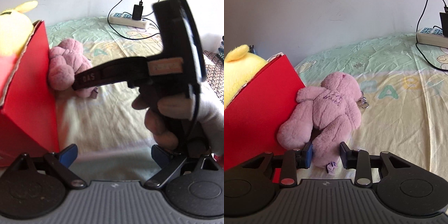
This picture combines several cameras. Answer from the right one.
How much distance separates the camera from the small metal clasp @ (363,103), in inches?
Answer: 8.3
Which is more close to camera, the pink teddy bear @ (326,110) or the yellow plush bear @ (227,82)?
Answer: yellow plush bear
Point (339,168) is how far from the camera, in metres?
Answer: 0.146
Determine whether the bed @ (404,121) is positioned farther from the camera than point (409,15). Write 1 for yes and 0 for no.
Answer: 0
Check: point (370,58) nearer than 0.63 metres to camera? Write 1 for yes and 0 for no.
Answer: 1
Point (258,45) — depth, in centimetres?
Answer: 72.8
